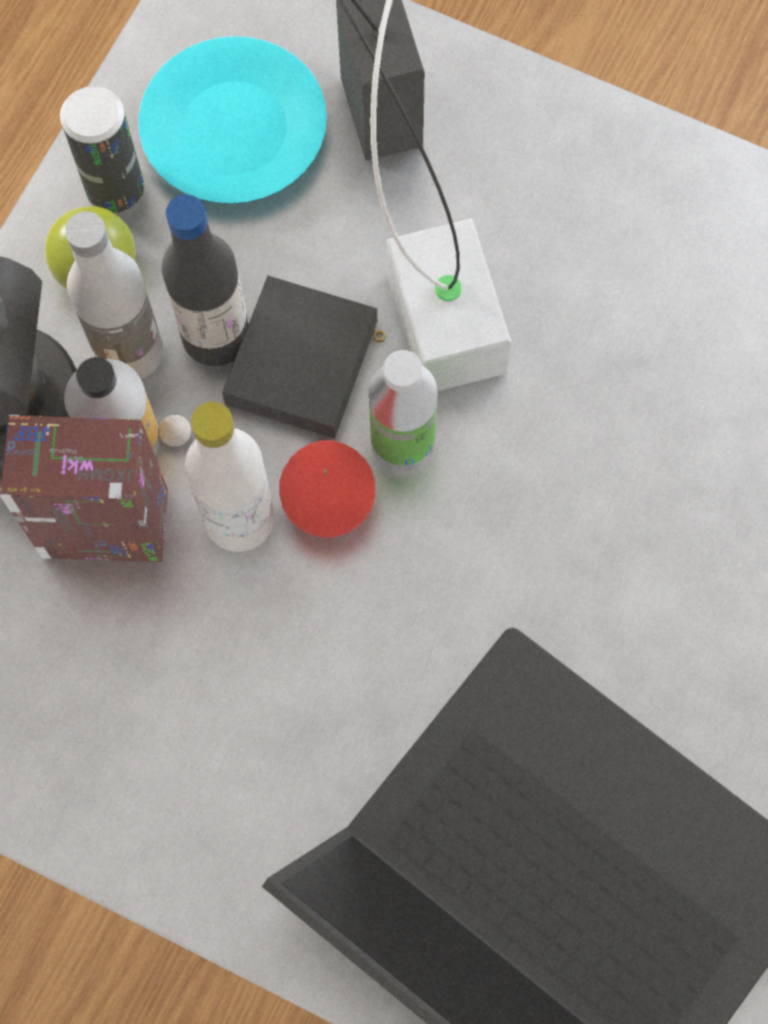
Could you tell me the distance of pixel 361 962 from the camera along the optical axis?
1237 mm

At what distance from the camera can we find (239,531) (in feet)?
4.844

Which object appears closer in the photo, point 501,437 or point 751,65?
point 501,437

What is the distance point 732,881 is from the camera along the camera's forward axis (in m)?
1.429

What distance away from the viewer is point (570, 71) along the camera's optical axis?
65.67 inches

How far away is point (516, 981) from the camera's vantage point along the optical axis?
1377mm

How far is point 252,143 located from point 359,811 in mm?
613

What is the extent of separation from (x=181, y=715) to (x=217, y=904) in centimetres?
15.6

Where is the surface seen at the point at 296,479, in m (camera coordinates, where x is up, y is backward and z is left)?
(0.026, -1.476, 0.071)

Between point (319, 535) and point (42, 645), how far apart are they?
24.8 centimetres

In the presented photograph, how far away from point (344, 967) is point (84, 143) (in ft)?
2.304

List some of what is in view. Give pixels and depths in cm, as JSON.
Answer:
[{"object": "can", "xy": [102, 148], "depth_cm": 151.5}, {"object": "box", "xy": [85, 488], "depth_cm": 137.1}]

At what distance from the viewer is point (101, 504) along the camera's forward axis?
138.1cm

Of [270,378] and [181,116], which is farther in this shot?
[181,116]

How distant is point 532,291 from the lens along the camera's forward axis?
63.00 inches

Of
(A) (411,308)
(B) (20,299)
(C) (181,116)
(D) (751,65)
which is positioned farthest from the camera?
(D) (751,65)

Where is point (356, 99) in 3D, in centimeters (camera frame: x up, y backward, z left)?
(36.0, -158.5, 2.4)

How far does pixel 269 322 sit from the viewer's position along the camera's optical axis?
5.126ft
